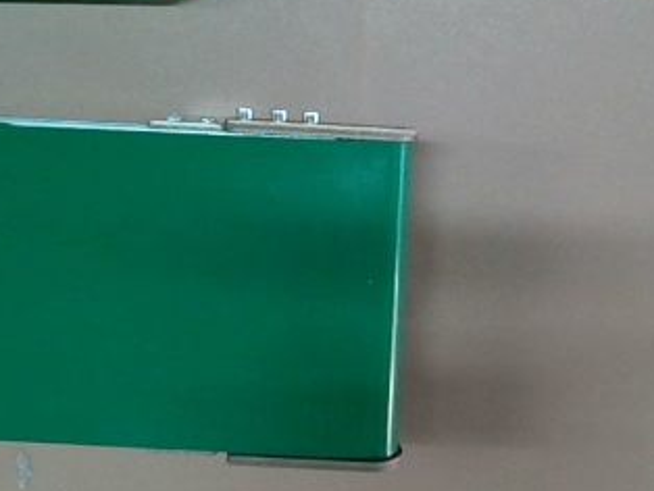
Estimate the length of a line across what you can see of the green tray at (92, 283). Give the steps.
True size ~ 14.7 cm
Opposite edges: (74, 442), (89, 126)
Apparent size = sqrt((89 - 74)**2 + (442 - 126)**2) = 316 px
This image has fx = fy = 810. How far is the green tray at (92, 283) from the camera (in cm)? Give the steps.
Depth = focal length * true size / apparent size = 810 * 14.7 / 316 = 37.7 cm
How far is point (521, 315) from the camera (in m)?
0.44
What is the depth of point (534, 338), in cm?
43.9
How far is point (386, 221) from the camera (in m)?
0.36
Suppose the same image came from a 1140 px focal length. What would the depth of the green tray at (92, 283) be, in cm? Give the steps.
Depth = focal length * true size / apparent size = 1140 * 14.7 / 316 = 53.0 cm
